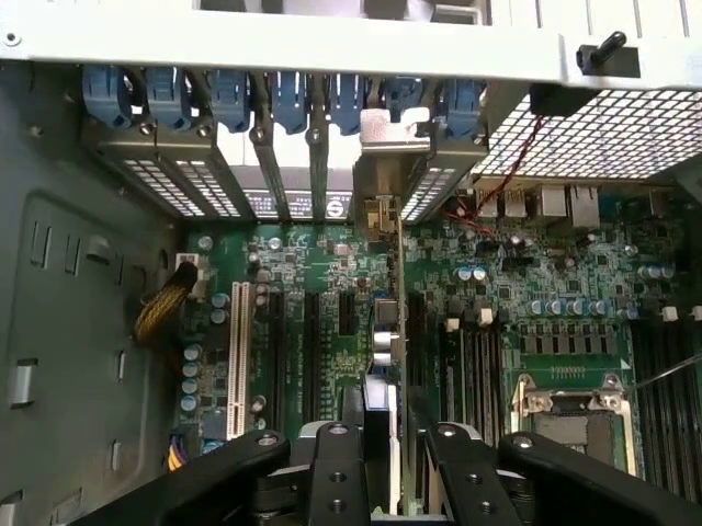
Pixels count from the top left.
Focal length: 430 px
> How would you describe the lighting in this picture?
Bright at the top, dimmer inside the case
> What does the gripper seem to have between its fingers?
It appears to be holding a thin upright circuit card, seen edge-on.
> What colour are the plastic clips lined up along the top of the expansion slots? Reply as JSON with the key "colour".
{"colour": "blue"}
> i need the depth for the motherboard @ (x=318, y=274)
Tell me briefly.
The motherboard @ (x=318, y=274) appears at a camera distance of 0.262 meters.
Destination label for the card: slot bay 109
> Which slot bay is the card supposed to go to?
Slot bay 109
